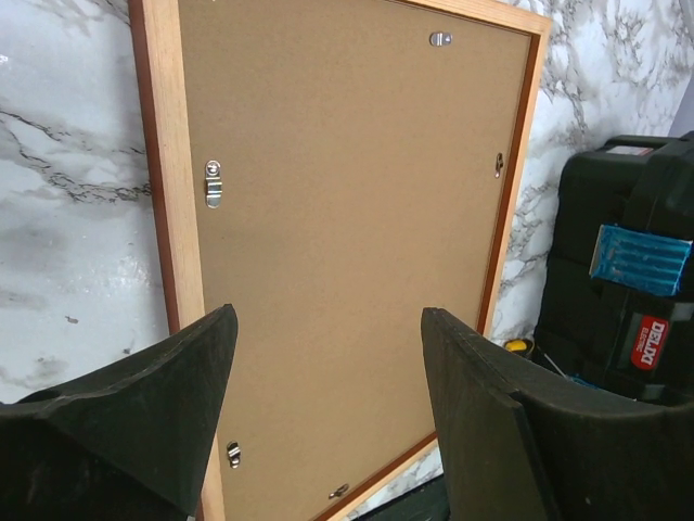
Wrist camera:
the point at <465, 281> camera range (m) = 0.42
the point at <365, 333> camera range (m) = 0.34
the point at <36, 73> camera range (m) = 0.16
